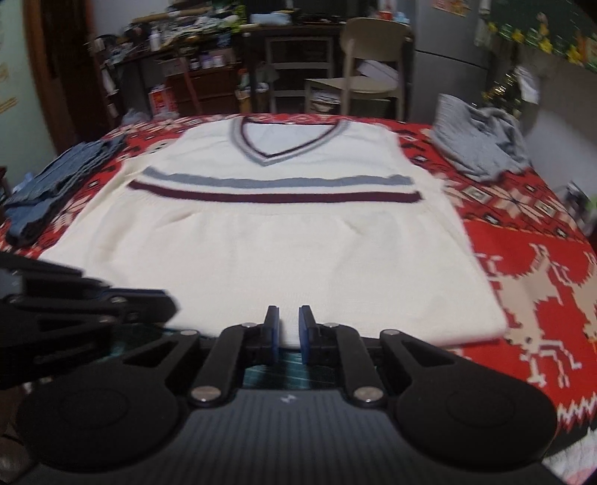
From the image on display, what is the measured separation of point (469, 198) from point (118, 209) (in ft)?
1.362

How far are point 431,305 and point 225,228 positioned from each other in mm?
180

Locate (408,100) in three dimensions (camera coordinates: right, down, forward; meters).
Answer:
(0.715, -0.870, 1.367)

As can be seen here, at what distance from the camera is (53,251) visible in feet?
0.757

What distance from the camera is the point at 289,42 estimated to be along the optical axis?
1.508 meters

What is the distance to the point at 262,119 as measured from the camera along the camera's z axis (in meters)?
0.493

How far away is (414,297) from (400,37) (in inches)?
46.86

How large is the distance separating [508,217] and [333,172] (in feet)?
0.723

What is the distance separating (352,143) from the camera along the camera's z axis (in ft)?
1.217

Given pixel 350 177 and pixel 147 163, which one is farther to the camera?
pixel 147 163

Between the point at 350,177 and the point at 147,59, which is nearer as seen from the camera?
the point at 350,177

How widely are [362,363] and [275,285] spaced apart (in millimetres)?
128

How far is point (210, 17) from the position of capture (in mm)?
1344

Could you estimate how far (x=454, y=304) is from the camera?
168mm

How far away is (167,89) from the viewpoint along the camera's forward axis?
1.673 meters

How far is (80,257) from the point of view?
22.4 cm

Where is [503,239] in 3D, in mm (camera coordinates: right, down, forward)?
(222, -7, 223)

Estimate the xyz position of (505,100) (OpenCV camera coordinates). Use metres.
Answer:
(1.115, -0.751, 0.942)

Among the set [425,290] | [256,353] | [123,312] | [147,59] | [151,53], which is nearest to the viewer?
[256,353]

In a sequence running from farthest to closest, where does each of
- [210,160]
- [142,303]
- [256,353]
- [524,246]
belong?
[210,160] → [524,246] → [142,303] → [256,353]

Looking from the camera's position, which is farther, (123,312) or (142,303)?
(142,303)

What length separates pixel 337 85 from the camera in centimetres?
102.6

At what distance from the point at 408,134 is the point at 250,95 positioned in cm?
140.7
